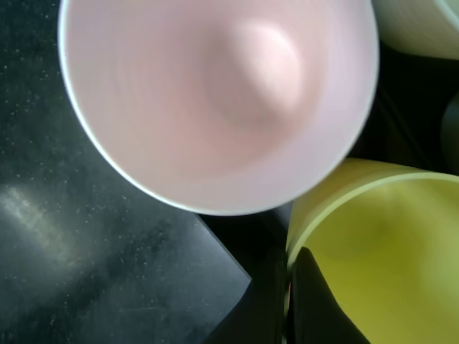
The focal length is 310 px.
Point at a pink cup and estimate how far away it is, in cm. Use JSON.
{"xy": [216, 96], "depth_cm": 14.6}
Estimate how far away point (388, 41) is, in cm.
13.5
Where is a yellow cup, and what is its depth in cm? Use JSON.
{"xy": [422, 248], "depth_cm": 14.4}
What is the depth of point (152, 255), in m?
0.184
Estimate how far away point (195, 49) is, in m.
0.134
